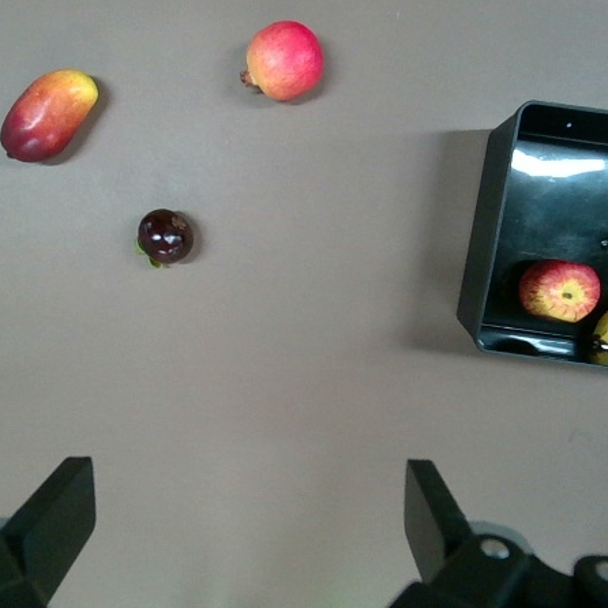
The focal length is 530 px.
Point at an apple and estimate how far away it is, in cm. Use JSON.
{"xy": [558, 288], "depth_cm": 54.3}
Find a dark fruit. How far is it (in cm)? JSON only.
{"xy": [164, 240], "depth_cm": 56.8}
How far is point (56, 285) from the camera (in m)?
0.635
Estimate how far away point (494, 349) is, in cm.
53.8
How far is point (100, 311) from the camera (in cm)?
63.7
